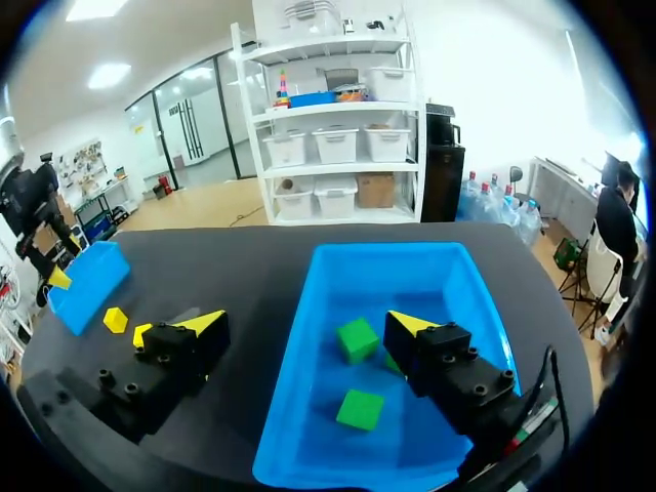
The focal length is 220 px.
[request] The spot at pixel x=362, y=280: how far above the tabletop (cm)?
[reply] 2.9 cm.
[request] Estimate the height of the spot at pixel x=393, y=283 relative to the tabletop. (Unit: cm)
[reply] 2.4 cm.
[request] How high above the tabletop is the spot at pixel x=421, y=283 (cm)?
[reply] 2.3 cm.
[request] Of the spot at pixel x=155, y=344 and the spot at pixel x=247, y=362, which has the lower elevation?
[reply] The spot at pixel x=247, y=362.
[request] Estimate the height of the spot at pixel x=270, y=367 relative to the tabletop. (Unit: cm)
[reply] 0.0 cm.
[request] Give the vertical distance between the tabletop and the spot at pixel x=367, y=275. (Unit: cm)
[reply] 3.7 cm.
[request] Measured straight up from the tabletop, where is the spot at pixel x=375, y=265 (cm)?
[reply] 5.1 cm.
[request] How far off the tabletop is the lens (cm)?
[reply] 21.1 cm.
